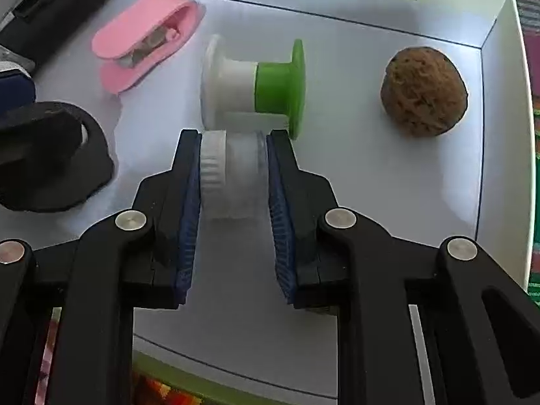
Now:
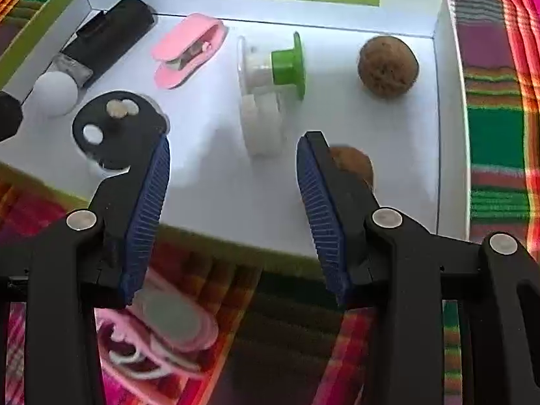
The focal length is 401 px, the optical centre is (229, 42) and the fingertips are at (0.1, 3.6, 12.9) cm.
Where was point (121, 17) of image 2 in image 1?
out of view
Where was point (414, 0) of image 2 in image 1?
out of view
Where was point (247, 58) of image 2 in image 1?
[219, 72]
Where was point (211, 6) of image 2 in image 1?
out of view
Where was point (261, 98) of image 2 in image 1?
[235, 136]
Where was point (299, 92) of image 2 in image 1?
[292, 123]
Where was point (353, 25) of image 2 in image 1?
[377, 19]
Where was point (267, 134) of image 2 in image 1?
[237, 191]
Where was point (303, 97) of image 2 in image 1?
[297, 128]
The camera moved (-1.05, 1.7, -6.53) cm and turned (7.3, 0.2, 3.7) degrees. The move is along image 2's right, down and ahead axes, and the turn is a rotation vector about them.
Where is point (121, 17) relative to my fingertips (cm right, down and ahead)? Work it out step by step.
In image 1: out of view, so can't triangulate
Depth by eye: about 24.1 cm
Right of the camera: about -6.7 cm
Down from the camera: about -1.5 cm
From the fingertips = (right, down, depth) - fingertips = (-6.7, -1.5, 24.1) - (0.1, 3.6, 12.9) = (-6.8, -5.1, 11.2) cm
If I closed now, would that point be between the fingertips? no
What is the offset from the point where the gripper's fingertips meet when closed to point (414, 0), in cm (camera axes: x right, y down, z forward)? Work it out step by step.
In image 1: out of view, so can't triangulate
Depth by eye: about 20.1 cm
Right of the camera: about 10.0 cm
Down from the camera: about -2.3 cm
From the fingertips = (right, down, depth) - fingertips = (10.0, -2.3, 20.1) - (0.1, 3.6, 12.9) = (9.9, -5.9, 7.2) cm
If I closed now, would that point be between the fingertips? no
